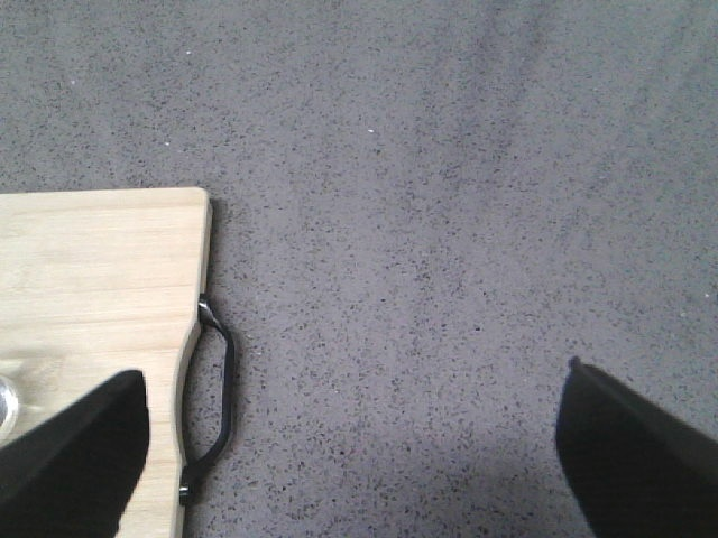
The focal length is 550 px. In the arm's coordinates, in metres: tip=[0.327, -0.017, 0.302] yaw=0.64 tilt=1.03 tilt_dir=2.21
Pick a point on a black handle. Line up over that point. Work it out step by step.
Black handle: at (195, 470)
Going straight down, the gripper lands: below the image
Error right in the image: about -0.081 m
Error up in the image: about 0.038 m
Image right, in the arm's axes = (cos(yaw), sin(yaw)) = (cos(0.64), sin(0.64)) = (0.802, 0.597)
Image up, in the arm's axes = (-sin(yaw), cos(yaw)) = (-0.597, 0.802)
Move = error right * image right + error up * image up = -0.081 * (0.802, 0.597) + 0.038 * (-0.597, 0.802) = (-0.088, -0.018) m
New position = tip + move = (0.327, -0.017) + (-0.088, -0.018) = (0.239, -0.035) m
Length of the move = sqrt((-0.088)^2 + (-0.018)^2) = 0.090 m
Lined up already (within 0.02 m)? 0.090 >= 0.02, so no
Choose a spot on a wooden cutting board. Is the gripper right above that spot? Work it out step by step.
Wooden cutting board: at (103, 266)
Going straight down, the gripper lands: below the image
Error right in the image: about -0.152 m
Error up in the image: about 0.154 m
Image right, in the arm's axes = (cos(yaw), sin(yaw)) = (cos(0.64), sin(0.64)) = (0.802, 0.597)
Image up, in the arm's axes = (-sin(yaw), cos(yaw)) = (-0.597, 0.802)
Move = error right * image right + error up * image up = -0.152 * (0.802, 0.597) + 0.154 * (-0.597, 0.802) = (-0.214, 0.033) m
New position = tip + move = (0.327, -0.017) + (-0.214, 0.033) = (0.113, 0.016) m
Length of the move = sqrt((-0.214)^2 + 0.033^2) = 0.217 m
Lined up (within 0.02 m)? 0.217 >= 0.02, so no
